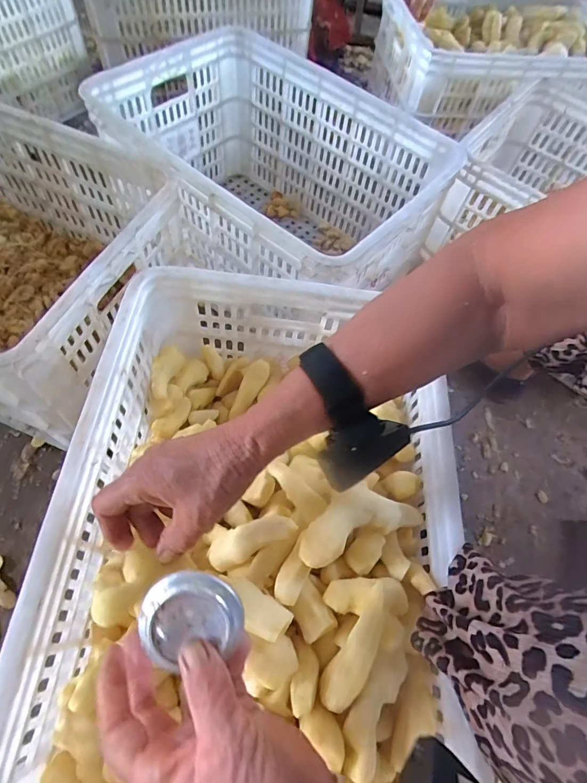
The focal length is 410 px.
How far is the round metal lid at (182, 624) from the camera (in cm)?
25.6
